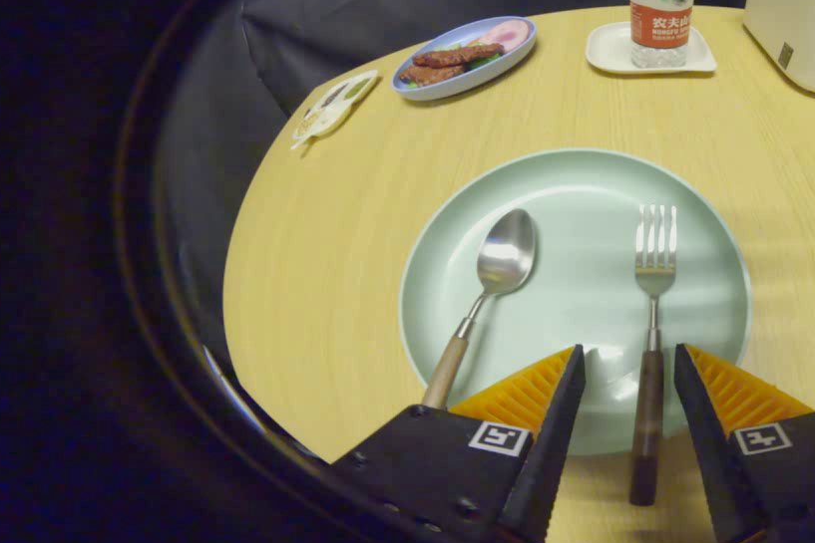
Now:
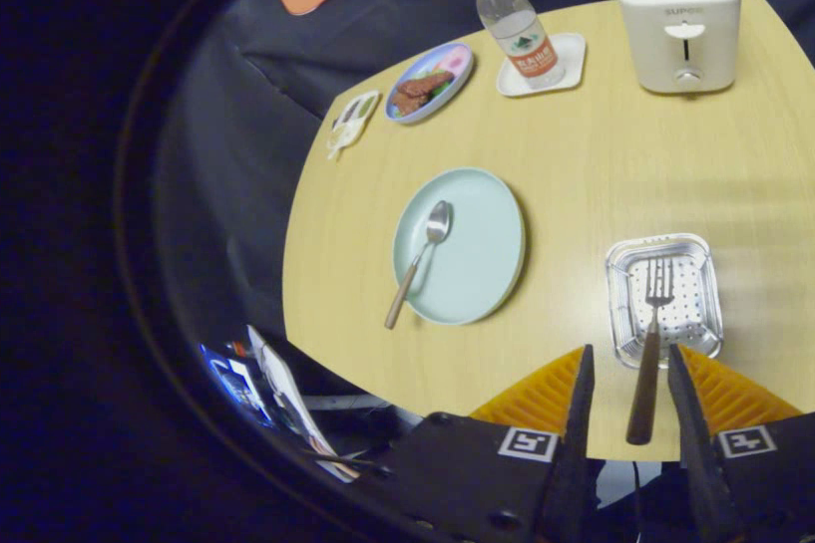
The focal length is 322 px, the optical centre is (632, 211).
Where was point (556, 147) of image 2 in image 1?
[717, 139]
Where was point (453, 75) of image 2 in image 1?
[503, 48]
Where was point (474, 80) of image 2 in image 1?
[539, 54]
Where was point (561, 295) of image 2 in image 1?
[795, 357]
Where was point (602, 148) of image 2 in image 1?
[782, 146]
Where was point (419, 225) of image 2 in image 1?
[458, 254]
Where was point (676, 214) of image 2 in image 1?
out of view
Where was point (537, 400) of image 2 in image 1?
on the gripper
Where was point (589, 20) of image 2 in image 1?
hidden
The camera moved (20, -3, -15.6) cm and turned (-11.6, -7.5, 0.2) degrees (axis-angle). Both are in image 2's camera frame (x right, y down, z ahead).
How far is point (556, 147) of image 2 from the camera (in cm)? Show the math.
Match in image 1: (717, 139)
Lens distortion: too large to triangulate
Estimated depth ≈ 38.6 cm
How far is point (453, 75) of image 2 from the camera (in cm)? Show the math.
Match in image 1: (503, 48)
Lens distortion: too large to triangulate
Estimated depth ≈ 46.8 cm
